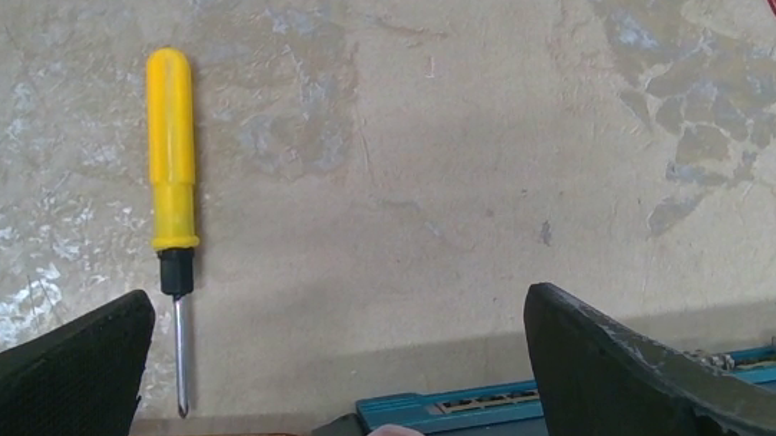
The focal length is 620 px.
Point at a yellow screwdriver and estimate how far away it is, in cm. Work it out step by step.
Position in the image: (169, 73)
Opposite edges: (166, 49), (182, 416)
Size in the image = √((182 − 166)² + (416 − 49)²) = 367 px
Actual size ≈ 14.8 cm
Distance from the camera = focal length × actual size / size in the image = 620 × 14.8 / 367 = 25.0 cm
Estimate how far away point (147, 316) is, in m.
0.144
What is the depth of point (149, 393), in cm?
25.0
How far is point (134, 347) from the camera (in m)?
0.135
